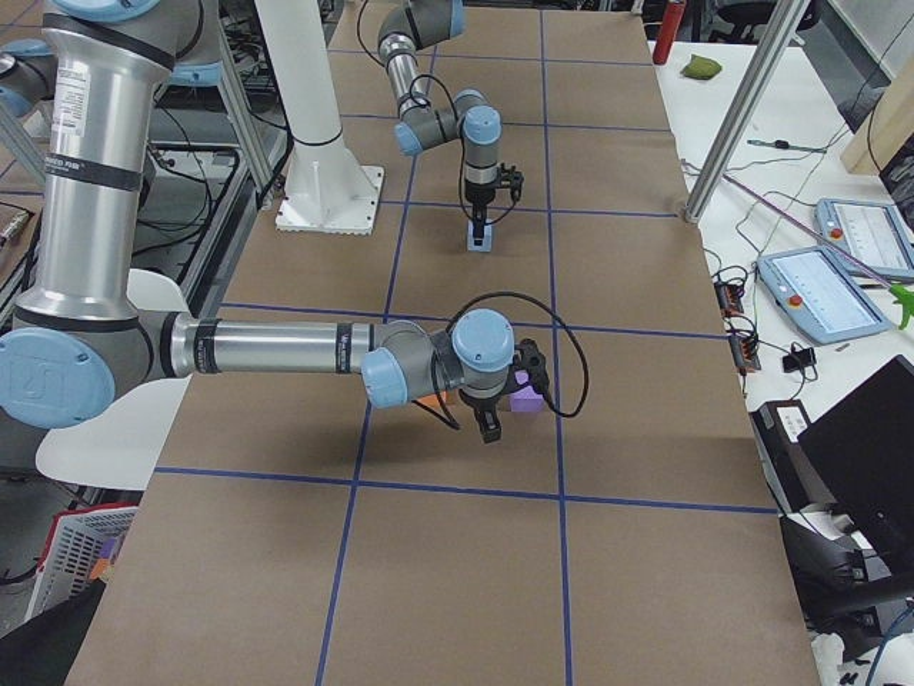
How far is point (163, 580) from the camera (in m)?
0.919
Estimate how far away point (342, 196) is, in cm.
142.2
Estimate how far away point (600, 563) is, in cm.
93.6
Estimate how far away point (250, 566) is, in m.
0.934
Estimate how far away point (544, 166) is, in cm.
157.3
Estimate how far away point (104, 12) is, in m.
0.493
